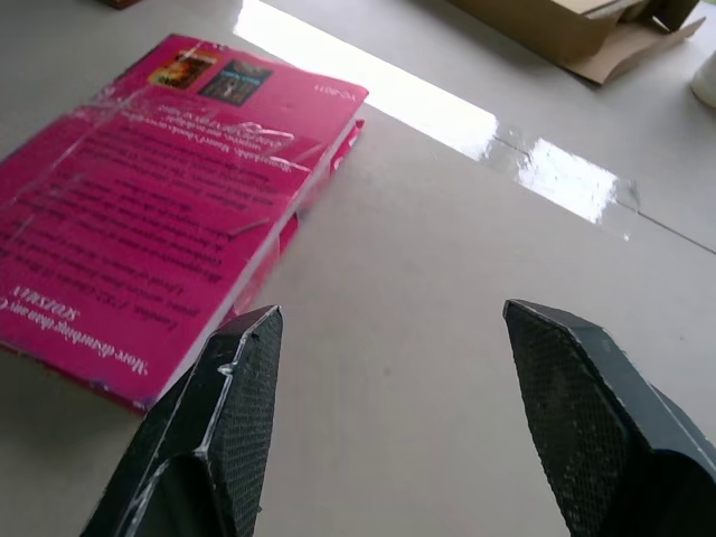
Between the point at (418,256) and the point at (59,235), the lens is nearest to the point at (59,235).
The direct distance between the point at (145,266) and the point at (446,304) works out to 13.6 cm.
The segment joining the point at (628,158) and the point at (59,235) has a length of 32.2 cm.
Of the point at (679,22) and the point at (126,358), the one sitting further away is the point at (679,22).
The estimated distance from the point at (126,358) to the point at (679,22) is 45.8 cm.
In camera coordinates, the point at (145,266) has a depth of 18.4 cm.
